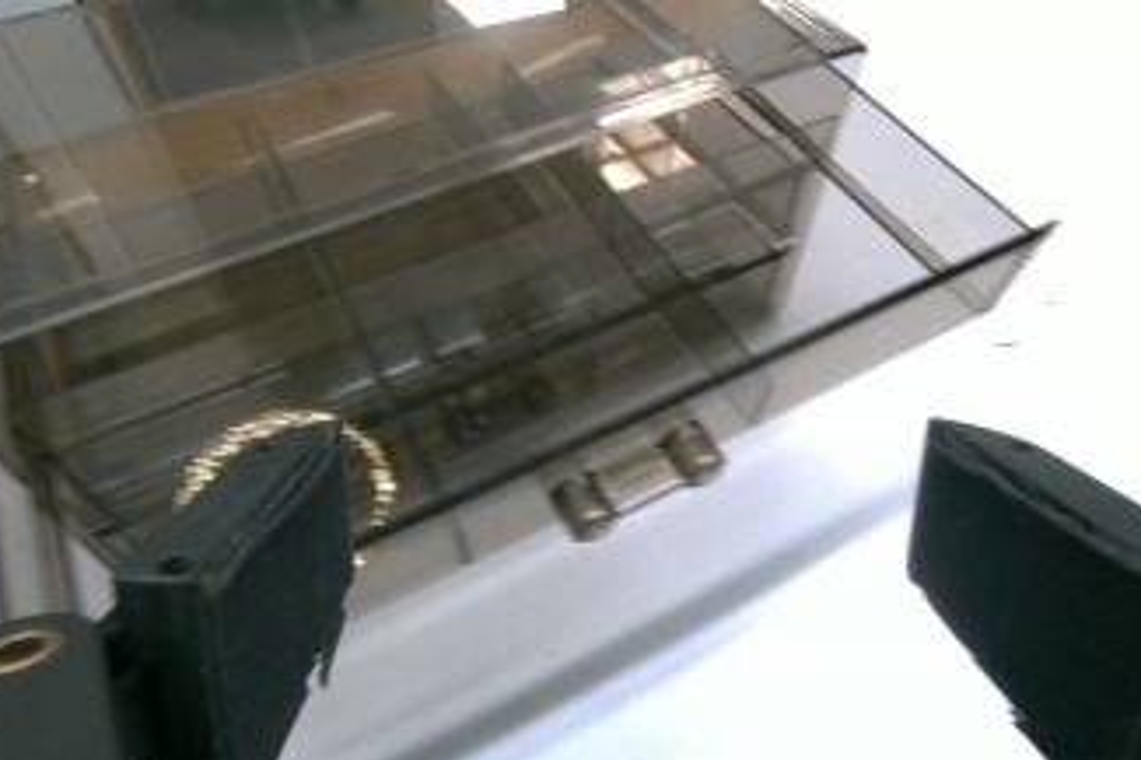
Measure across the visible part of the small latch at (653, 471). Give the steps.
Physical size ≈ 3.3 cm
Edges: (564, 517), (711, 443)
Size in pixels = √((711 − 564)² + (517 − 443)²) = 165 px
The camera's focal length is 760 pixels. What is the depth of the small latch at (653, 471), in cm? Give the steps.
Depth = focal length × physical size / size in pixels = 760 × 3.3 / 165 = 15.2 cm
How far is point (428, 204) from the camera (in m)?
0.172
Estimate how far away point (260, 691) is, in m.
0.072
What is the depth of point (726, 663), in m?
0.209
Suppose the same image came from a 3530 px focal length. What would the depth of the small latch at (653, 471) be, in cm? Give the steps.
Depth = focal length × physical size / size in pixels = 3530 × 3.3 / 165 = 70.6 cm
